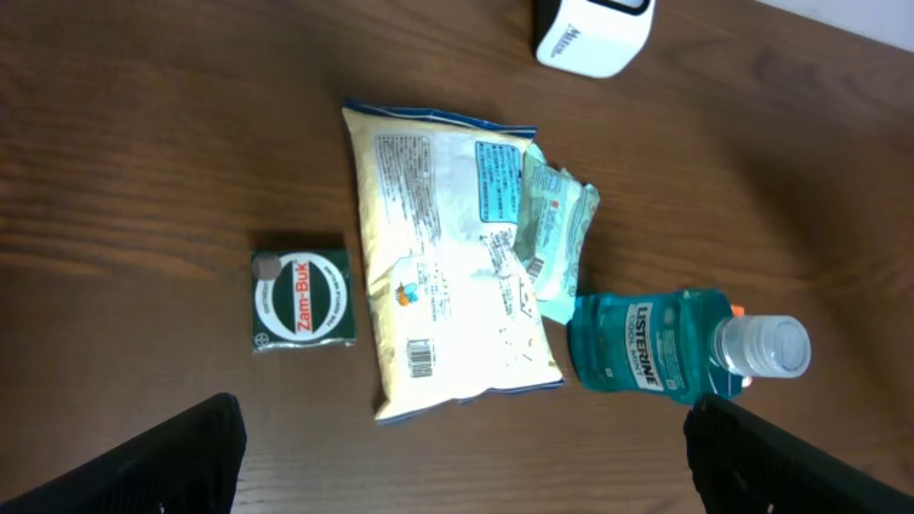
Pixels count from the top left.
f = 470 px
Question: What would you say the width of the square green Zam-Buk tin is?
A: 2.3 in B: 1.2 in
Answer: A

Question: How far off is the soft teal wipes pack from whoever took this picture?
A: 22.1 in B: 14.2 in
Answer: B

